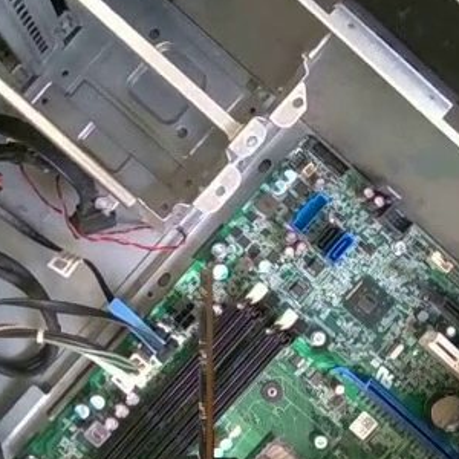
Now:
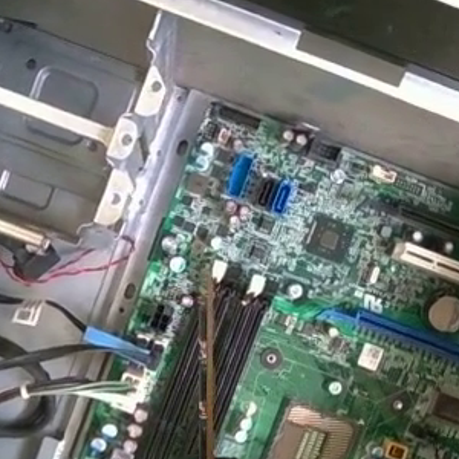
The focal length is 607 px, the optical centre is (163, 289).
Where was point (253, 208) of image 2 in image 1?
[309, 247]
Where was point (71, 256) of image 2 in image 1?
[124, 226]
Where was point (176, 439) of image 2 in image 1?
[156, 433]
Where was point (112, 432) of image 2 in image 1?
[99, 404]
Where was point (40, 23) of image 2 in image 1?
out of view
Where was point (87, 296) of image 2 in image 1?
[123, 269]
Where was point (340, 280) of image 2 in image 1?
[363, 344]
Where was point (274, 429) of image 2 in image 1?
[249, 458]
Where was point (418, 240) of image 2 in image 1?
[450, 335]
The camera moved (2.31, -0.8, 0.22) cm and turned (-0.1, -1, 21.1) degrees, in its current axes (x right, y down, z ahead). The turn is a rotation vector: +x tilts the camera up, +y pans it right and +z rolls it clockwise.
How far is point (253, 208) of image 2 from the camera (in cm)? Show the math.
Match in image 1: (309, 247)
Lens distortion: small
With the camera's turn undone = (309, 247) rotated by (0.1, 1, -21.1) degrees = (295, 194)
Shift in x = 295 - 253 = 42 px
Pixels from centre = 295 - 163 = 132 px
Depth = (focal length * move right - pixels from centre * move ahead) / shift = (607 * 2.31 - 132 * 0.22) / 42 = (1402.17 - 29.04) / 42 = 1373.13 / 42 = 32.7 cm
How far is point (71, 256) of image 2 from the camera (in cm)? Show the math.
Match in image 1: (124, 226)
Lens distortion: small
With the camera's turn undone = (124, 226) rotated by (0.1, 1, -21.1) degrees = (114, 241)
Shift in x = 114 - 71 = 43 px
Pixels from centre = 114 - 163 = -49 px
Depth = (focal length * move right - pixels from centre * move ahead) / shift = (607 * 2.31 - (-49) * 0.22) / 43 = (1402.17 - (-10.78)) / 43 = 1412.95 / 43 = 32.9 cm
